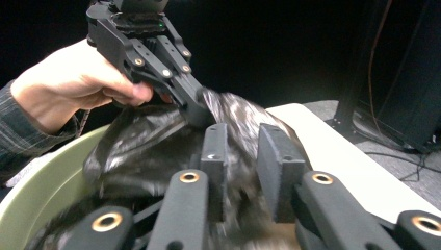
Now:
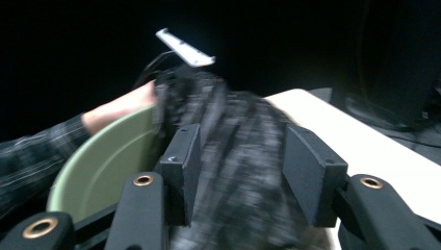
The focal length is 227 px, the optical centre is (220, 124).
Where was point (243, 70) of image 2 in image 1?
[249, 75]
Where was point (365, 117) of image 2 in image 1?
[371, 134]
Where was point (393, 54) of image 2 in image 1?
[406, 73]
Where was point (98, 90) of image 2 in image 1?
hidden
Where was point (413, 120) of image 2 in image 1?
[421, 142]
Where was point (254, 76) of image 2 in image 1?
[259, 82]
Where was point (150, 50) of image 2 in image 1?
hidden
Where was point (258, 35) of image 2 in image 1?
[267, 41]
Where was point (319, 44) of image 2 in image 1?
[330, 55]
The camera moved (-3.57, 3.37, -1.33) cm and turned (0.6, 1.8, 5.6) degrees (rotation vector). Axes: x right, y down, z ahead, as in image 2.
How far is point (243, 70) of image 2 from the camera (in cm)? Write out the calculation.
Match in image 1: (249, 75)
Lens distortion: small
With the camera's turn undone = (249, 75) rotated by (-0.6, -1.8, -5.6) degrees = (237, 75)
Shift in x = 237 − 243 = -6 px, too small to triangulate
Estimated depth ≈ 124.7 cm
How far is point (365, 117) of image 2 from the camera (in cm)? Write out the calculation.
Match in image 1: (371, 134)
Lens distortion: small
With the camera's turn undone = (371, 134) rotated by (-0.6, -1.8, -5.6) degrees = (361, 122)
Shift in y = 122 − 117 = 5 px, too small to triangulate
Estimated depth ≈ 146.5 cm
